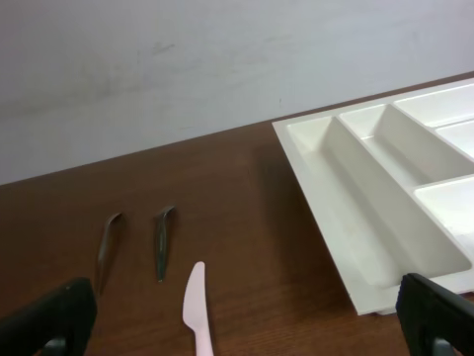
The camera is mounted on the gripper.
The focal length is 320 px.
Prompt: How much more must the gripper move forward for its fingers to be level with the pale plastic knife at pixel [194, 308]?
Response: Approximately 13.9 cm

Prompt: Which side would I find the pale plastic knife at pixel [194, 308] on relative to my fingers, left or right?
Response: Left

